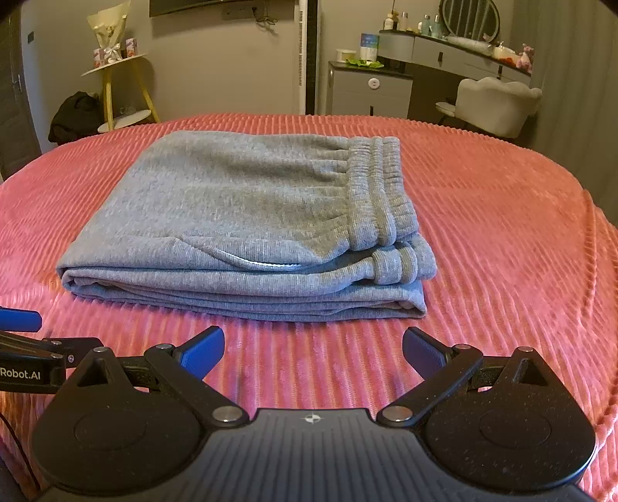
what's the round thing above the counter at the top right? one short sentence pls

It's a round mirror.

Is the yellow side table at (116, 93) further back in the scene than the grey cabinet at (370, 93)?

yes

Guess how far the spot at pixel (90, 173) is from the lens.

41.0cm

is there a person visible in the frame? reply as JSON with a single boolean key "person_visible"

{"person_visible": false}

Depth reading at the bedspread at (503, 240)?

30.1cm

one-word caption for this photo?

Laundry

